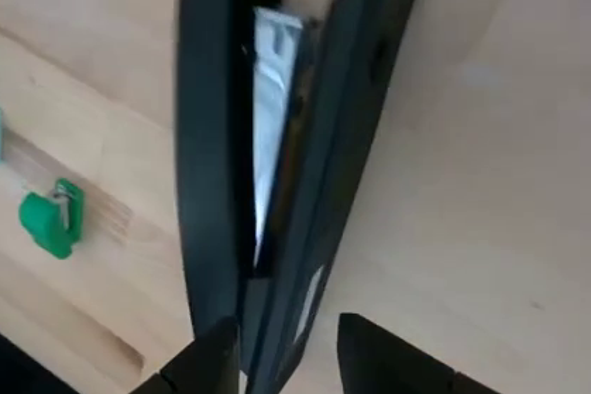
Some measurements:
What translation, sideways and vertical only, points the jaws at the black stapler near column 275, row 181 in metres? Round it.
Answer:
0.00 left / 0.03 up
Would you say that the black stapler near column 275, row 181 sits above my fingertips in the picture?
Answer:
yes
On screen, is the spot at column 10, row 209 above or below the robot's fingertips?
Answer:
above
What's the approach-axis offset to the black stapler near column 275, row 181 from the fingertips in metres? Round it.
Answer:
0.03
